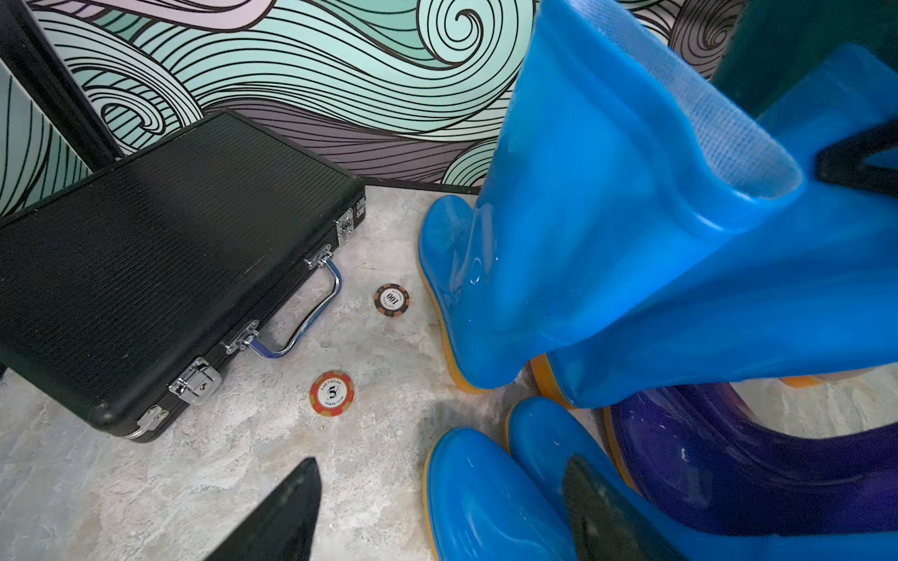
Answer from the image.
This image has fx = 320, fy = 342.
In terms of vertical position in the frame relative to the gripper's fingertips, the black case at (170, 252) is further up.
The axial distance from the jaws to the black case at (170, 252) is 20 cm.
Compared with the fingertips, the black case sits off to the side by 24 cm to the left.
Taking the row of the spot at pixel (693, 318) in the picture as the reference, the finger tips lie below it.
